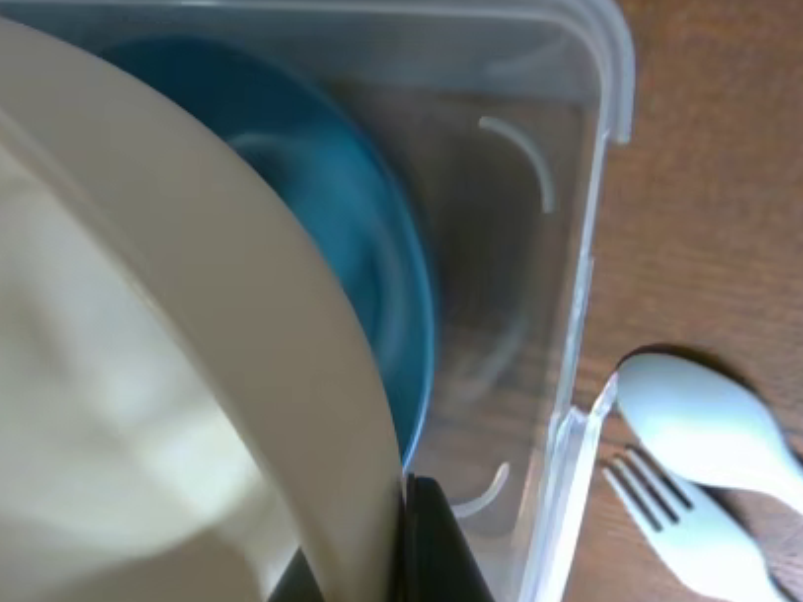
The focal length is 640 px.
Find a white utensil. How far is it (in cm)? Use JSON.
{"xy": [707, 549], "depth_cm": 20.8}
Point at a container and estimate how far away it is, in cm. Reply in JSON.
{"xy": [470, 54], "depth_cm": 21.3}
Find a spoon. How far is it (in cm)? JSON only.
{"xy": [707, 429], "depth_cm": 20.3}
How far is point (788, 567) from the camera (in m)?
0.20
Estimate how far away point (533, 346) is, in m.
0.22
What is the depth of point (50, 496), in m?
0.14
